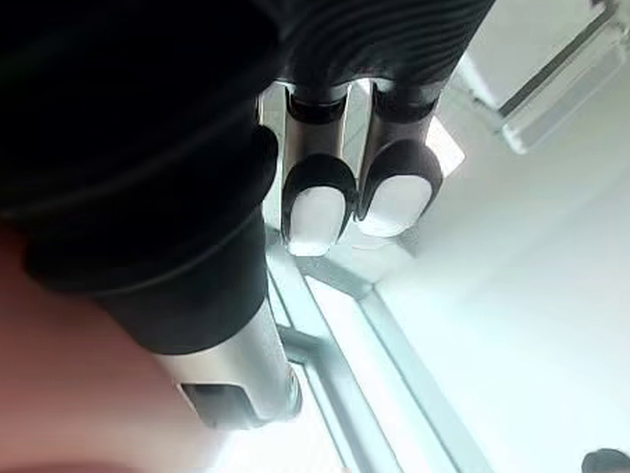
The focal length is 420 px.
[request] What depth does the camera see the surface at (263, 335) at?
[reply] 8.4 centimeters.
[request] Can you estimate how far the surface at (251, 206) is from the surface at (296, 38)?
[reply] 3.5 centimeters.
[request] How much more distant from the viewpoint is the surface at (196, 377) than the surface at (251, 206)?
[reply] 2.4 centimeters.
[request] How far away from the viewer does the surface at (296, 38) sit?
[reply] 7.8 centimeters.
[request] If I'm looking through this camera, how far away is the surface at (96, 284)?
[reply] 5.8 centimeters.
